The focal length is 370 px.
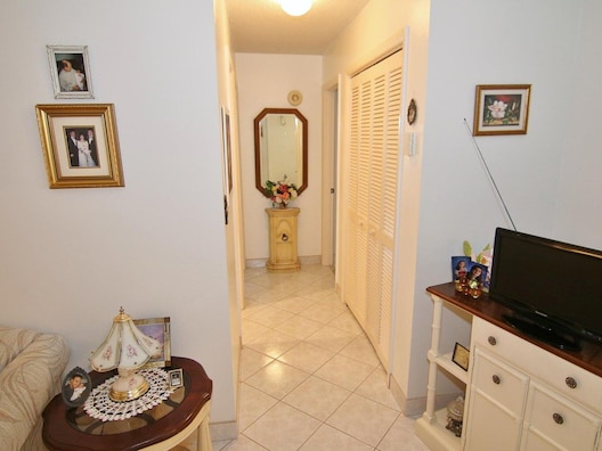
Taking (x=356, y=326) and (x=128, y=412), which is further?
(x=356, y=326)

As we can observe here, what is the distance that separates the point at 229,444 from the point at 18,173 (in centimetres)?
165

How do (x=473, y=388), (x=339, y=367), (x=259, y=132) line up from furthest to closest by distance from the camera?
(x=259, y=132) → (x=339, y=367) → (x=473, y=388)

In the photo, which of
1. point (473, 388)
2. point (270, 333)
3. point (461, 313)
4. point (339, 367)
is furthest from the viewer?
point (270, 333)

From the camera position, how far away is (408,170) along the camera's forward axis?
1989 millimetres

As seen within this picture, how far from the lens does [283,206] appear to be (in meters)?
4.48

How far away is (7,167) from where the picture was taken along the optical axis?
1641 mm

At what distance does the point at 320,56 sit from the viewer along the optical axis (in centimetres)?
434

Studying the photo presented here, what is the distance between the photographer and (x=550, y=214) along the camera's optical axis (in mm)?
1995

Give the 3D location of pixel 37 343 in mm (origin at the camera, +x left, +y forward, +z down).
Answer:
(1116, 1641, 501)

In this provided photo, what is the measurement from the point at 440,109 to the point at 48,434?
80.8 inches

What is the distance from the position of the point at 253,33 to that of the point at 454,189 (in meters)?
2.55

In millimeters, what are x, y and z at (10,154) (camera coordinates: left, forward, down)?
(1213, 1629, -299)

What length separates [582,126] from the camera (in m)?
1.84

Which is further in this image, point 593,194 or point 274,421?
point 274,421

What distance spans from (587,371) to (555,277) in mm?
339

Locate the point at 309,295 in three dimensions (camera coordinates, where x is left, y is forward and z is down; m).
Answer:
(-0.09, 3.86, 0.73)

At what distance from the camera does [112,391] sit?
4.86ft

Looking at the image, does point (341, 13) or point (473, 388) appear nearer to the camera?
point (473, 388)

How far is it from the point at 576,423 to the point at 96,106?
2205 millimetres

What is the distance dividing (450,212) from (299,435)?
1454mm

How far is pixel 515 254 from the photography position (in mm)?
1541

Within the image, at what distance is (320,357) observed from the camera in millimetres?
2773
